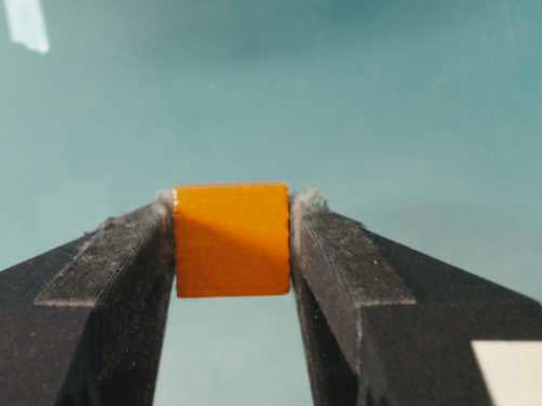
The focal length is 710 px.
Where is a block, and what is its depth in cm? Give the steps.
Pixel: (230, 238)
Endpoints: (231, 185), (234, 296)
Size in the image = sqrt((234 - 231)^2 + (296 - 185)^2) = 111 px
Actual size: about 2.4 cm
Distance from the camera = focal length * actual size / size in the image = 710 * 2.4 / 111 = 15.4 cm
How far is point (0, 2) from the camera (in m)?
0.241
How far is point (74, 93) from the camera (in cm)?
24.5
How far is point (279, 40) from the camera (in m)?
0.240
